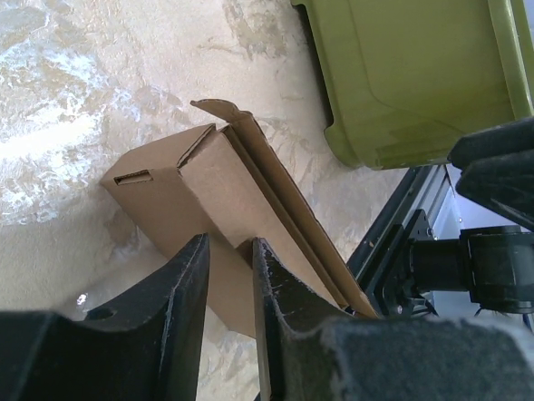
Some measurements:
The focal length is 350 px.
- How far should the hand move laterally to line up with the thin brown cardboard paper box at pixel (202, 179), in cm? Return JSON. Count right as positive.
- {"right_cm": -0.9}
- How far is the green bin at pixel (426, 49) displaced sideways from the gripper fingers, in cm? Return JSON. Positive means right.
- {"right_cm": 14.9}
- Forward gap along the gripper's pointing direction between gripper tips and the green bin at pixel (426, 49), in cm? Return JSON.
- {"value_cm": 18.2}
